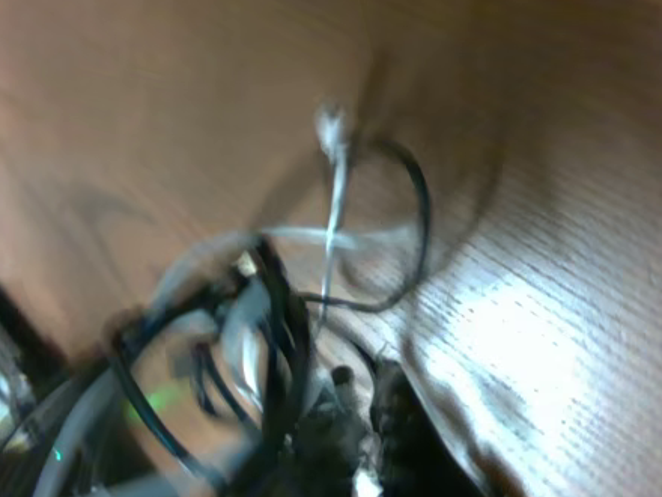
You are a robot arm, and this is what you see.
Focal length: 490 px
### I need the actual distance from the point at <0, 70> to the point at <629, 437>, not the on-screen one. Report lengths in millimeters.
About 470 mm

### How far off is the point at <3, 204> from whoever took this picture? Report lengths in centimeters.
About 44.2 cm

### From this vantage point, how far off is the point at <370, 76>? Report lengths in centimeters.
About 18.6 cm

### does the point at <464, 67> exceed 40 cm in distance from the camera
Nope

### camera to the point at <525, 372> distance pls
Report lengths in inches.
About 6.8 in

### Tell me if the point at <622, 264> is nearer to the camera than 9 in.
Yep

